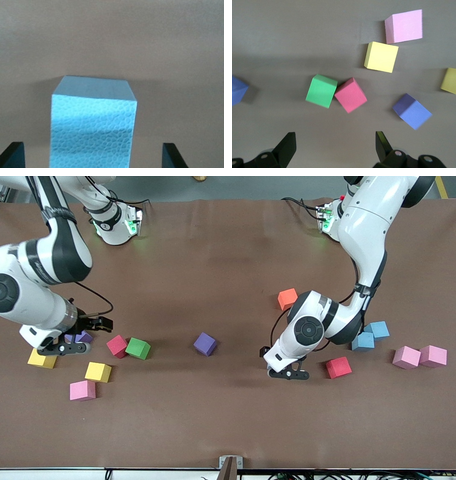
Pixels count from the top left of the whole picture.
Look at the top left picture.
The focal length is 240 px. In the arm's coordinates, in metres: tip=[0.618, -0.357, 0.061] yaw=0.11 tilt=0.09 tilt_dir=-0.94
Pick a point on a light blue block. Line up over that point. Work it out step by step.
Light blue block: at (91, 126)
Spot straight below the gripper: (93, 152)
Offset right in the image ~ -0.001 m
Offset up in the image ~ 0.020 m
Image right, in the arm's axes = (cos(yaw), sin(yaw)) = (cos(0.11), sin(0.11)) = (0.994, 0.110)
Image up, in the arm's axes = (-sin(yaw), cos(yaw)) = (-0.110, 0.994)
Move = offset right * image right + offset up * image up = -0.001 * (0.994, 0.110) + 0.020 * (-0.110, 0.994) = (-0.003, 0.020) m
Goal = tip + move = (0.618, -0.357) + (-0.003, 0.020) = (0.615, -0.337) m
Length of the move = sqrt((-0.003)**2 + 0.020**2) = 0.02022 m
Lined up to begin with (within 0.02 m)? 0.02022 >= 0.02, so no
